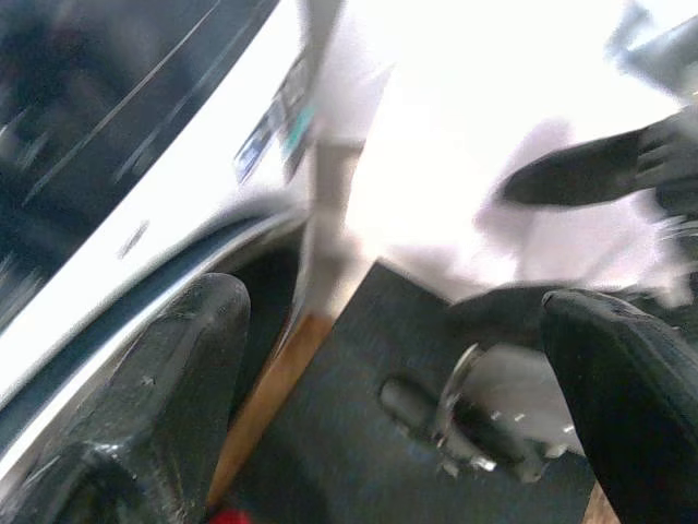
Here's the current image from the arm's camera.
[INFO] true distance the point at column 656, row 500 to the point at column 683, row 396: 0.017 metres
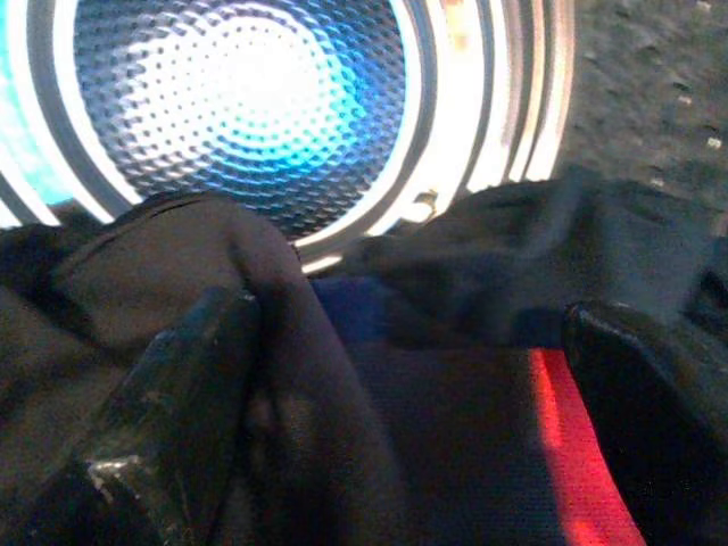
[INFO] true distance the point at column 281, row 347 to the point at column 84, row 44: 0.430 metres
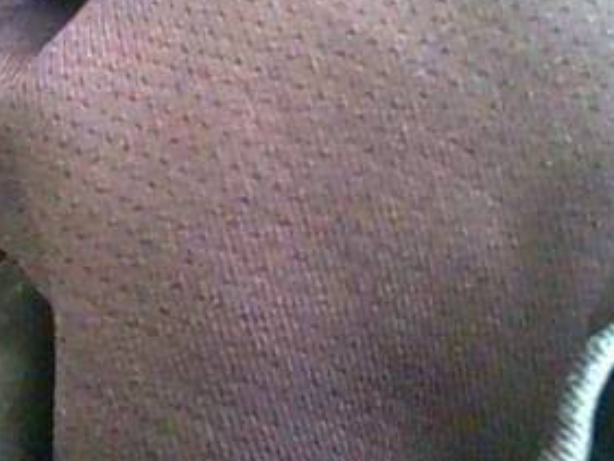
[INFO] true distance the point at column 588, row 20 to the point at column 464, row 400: 0.028 metres
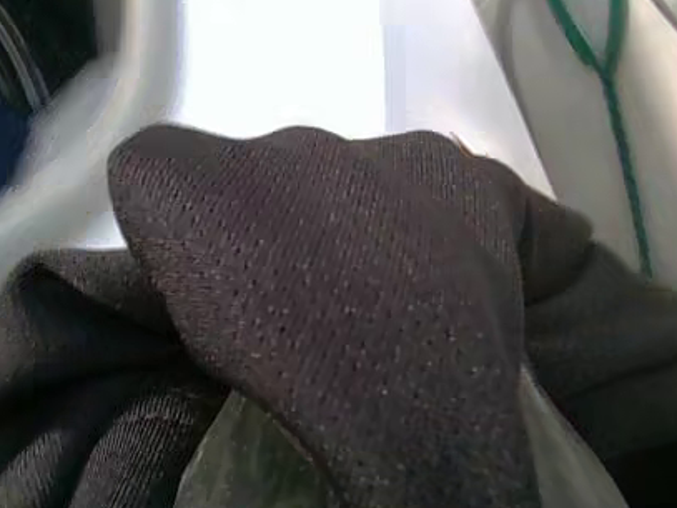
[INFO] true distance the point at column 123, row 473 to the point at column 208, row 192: 0.039 metres
